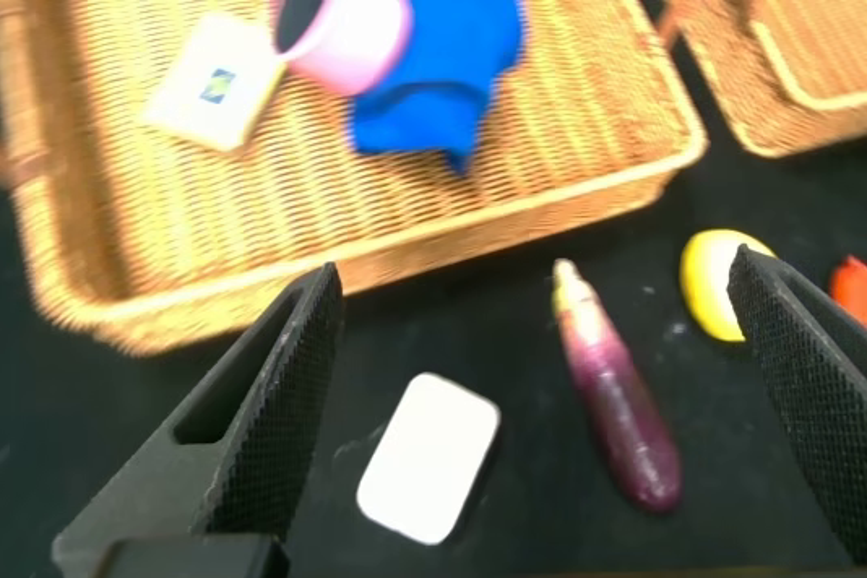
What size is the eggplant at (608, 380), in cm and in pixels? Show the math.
Physical size ≈ 17.6 cm
Edge pixels: (556, 263), (666, 511)
Size in pixels = sqrt((666 - 556)^2 + (511 - 263)^2) = 271 px
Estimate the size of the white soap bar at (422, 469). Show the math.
Physical size ≈ 8.8 cm
Edge pixels: (394, 529), (462, 389)
Size in pixels = sqrt((462 - 394)^2 + (529 - 389)^2) = 156 px
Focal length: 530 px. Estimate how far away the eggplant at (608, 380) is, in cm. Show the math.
Distance = focal length * physical size / size in pixels = 530 * 17.6 / 271 = 34.4 cm
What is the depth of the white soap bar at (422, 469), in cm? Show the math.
Distance = focal length * physical size / size in pixels = 530 * 8.8 / 156 = 29.9 cm
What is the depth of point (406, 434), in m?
0.311
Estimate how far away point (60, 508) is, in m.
0.288
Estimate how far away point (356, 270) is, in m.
0.317
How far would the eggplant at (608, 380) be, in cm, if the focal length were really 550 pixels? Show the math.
Distance = focal length * physical size / size in pixels = 550 * 17.6 / 271 = 35.7 cm
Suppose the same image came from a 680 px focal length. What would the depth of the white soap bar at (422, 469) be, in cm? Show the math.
Distance = focal length * physical size / size in pixels = 680 * 8.8 / 156 = 38.4 cm
